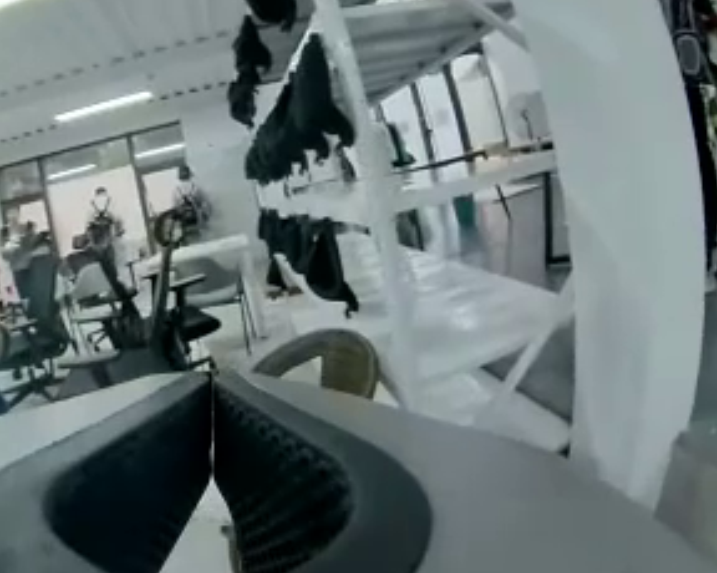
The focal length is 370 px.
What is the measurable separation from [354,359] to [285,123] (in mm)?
670

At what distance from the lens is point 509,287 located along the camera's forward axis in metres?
1.380

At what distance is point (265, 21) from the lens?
90.7 centimetres

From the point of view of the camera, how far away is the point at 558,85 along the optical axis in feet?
2.573

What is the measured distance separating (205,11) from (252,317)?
283.0 cm

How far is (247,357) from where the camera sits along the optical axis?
2.573 meters

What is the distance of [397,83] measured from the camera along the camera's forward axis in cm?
163.8

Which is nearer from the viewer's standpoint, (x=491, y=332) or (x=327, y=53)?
(x=327, y=53)

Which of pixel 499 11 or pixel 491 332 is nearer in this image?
pixel 499 11

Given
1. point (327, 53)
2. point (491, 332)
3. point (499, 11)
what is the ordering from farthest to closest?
point (491, 332) → point (499, 11) → point (327, 53)

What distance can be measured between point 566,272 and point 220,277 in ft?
7.208

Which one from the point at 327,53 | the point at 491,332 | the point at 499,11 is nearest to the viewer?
the point at 327,53

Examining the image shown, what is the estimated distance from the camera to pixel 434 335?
45.68 inches

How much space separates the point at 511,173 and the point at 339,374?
2.263ft

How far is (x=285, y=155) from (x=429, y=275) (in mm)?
806

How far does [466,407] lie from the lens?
5.074 feet

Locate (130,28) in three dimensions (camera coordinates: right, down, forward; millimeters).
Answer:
(-1954, -2316, 2437)

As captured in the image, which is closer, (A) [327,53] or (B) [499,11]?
(A) [327,53]

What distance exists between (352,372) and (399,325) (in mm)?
281

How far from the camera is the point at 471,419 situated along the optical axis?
147.4 cm

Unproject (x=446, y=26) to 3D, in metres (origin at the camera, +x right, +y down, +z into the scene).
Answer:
(0.320, -0.753, 1.014)

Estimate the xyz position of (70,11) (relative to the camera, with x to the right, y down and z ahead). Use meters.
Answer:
(-2.119, -2.096, 1.802)

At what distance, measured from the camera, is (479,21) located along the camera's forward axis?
3.391ft
